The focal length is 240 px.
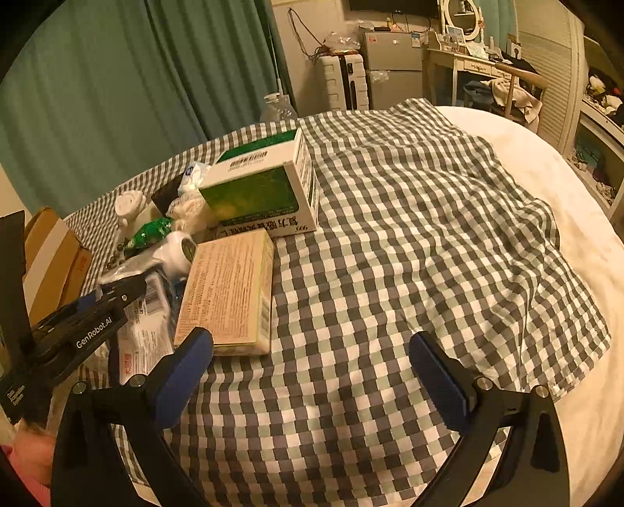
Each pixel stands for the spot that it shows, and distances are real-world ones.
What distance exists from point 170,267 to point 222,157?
0.390 feet

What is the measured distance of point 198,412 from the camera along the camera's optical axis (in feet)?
0.49

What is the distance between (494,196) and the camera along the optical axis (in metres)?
0.22

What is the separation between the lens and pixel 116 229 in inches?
13.25

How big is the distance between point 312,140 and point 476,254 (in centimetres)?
29.3

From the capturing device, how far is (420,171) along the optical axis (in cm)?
26.1

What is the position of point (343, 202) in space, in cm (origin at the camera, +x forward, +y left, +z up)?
(24.2, -3.3, 6.1)

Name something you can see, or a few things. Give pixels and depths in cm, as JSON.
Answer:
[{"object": "packet", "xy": [142, 343], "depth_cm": 16.2}, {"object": "tan box", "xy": [230, 293], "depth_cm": 17.0}, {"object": "checked cloth", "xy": [429, 234], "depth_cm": 21.7}]

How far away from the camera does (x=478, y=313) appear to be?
0.16 m

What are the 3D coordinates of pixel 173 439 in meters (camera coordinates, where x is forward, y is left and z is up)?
(0.133, 0.114, -0.148)

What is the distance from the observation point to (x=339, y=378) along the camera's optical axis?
15.5cm

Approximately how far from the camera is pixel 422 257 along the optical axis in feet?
0.67

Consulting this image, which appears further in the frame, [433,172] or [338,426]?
[433,172]

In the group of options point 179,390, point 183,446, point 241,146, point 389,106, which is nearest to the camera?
point 179,390

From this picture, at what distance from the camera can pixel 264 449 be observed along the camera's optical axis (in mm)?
129

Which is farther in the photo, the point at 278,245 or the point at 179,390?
the point at 278,245

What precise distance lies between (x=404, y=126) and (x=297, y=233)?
10.69 inches

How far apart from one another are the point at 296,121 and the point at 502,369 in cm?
46.4
